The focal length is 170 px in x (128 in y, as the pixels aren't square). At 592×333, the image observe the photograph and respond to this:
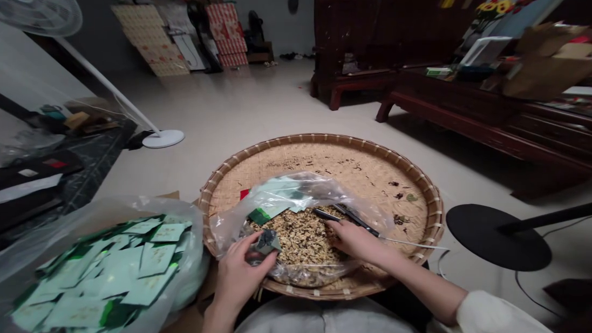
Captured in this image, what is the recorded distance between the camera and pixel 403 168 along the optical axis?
562mm

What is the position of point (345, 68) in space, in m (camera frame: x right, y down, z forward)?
(0.490, -1.266, 1.752)

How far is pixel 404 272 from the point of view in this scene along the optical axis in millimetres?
238

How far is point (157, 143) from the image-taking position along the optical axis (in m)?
1.577

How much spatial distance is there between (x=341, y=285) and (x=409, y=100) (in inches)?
68.28

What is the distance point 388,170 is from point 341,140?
239mm

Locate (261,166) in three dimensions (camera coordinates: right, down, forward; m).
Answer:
(-0.140, 0.003, 0.684)

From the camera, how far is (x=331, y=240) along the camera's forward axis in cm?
39.2

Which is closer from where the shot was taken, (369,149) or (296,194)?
(296,194)

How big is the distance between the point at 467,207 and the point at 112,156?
2712 millimetres

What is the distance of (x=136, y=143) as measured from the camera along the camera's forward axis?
1.640 meters

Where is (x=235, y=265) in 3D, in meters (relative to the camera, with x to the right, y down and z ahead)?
(-0.092, 0.198, 0.240)

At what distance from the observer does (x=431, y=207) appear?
43.3 centimetres

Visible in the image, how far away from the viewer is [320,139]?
73.3cm

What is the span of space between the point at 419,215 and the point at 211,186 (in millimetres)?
634

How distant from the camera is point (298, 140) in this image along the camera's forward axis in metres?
0.742

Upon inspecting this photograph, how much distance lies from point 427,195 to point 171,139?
197.1cm

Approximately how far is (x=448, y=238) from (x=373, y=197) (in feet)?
2.300

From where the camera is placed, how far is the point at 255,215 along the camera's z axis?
424mm
